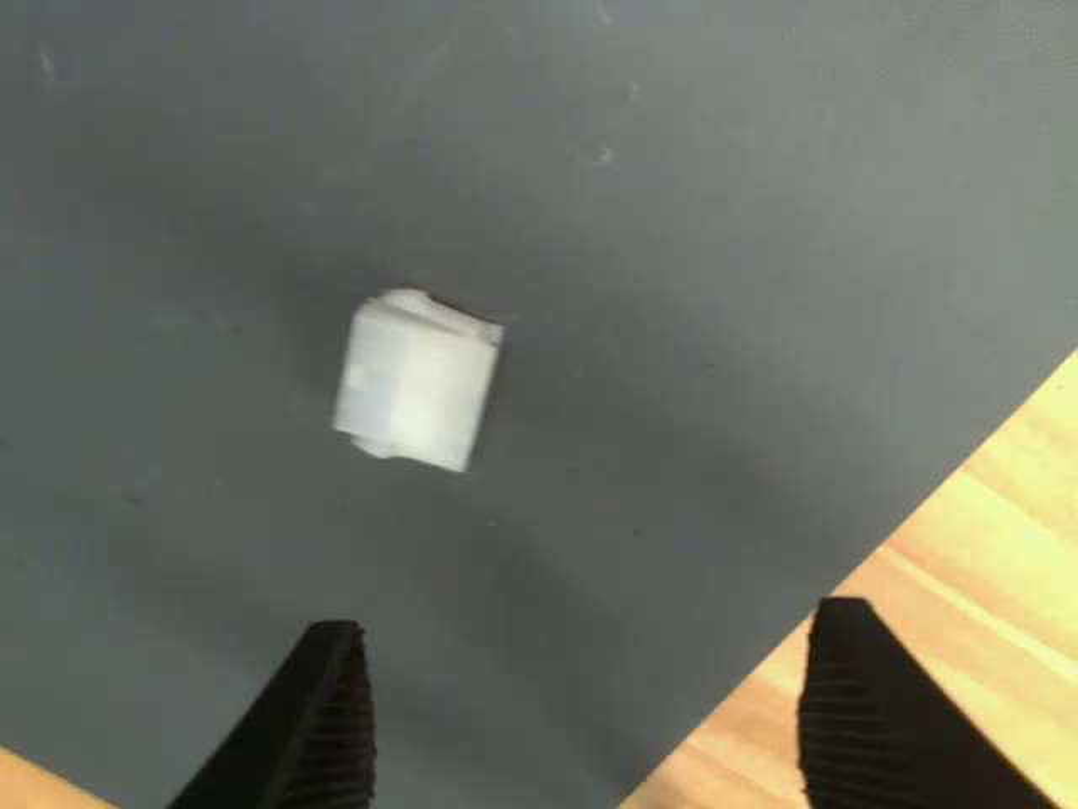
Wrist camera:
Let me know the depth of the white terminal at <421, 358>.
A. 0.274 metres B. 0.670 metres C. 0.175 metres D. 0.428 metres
C.
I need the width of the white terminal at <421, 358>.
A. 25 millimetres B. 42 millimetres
A.
